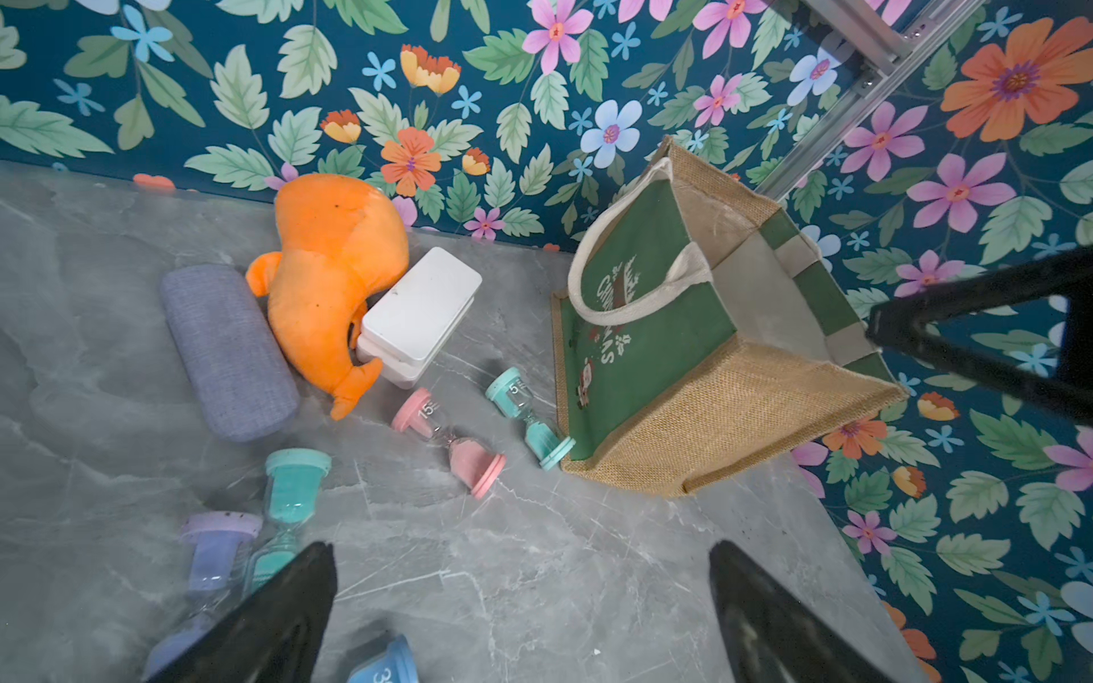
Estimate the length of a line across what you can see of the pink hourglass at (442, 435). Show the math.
Real span ≈ 10.0 cm
Edge pixels: (404, 403), (494, 480)
Apparent span = sqrt((494 - 404)^2 + (480 - 403)^2) = 118 px
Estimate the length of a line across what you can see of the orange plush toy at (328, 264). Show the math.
Real span ≈ 17.8 cm
Edge pixels: (300, 373), (351, 177)
Apparent span = sqrt((351 - 300)^2 + (373 - 177)^2) = 203 px
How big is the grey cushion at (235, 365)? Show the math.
Real span ≈ 15.3 cm
Edge pixels: (196, 265), (263, 435)
Apparent span = sqrt((263 - 196)^2 + (435 - 265)^2) = 183 px
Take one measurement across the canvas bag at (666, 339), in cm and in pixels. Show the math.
Real span ≈ 32.3 cm
Edge pixels: (558, 406), (817, 248)
Apparent span = sqrt((817 - 558)^2 + (406 - 248)^2) = 303 px
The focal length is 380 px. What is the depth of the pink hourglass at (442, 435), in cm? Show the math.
Distance = focal length * real span / apparent span = 380 * 10.0 / 118 = 32.2 cm
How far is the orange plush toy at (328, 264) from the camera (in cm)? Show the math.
Distance = focal length * real span / apparent span = 380 * 17.8 / 203 = 33.3 cm
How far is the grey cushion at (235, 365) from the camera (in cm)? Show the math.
Distance = focal length * real span / apparent span = 380 * 15.3 / 183 = 31.8 cm
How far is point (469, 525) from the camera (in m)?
0.340
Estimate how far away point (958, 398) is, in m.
0.503
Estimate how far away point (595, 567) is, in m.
0.370
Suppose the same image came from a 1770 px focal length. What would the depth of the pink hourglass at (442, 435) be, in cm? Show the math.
Distance = focal length * real span / apparent span = 1770 * 10.0 / 118 = 150.0 cm
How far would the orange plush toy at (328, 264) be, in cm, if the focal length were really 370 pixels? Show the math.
Distance = focal length * real span / apparent span = 370 * 17.8 / 203 = 32.4 cm
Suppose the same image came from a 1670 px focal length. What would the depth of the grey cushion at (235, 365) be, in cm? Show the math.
Distance = focal length * real span / apparent span = 1670 * 15.3 / 183 = 139.6 cm
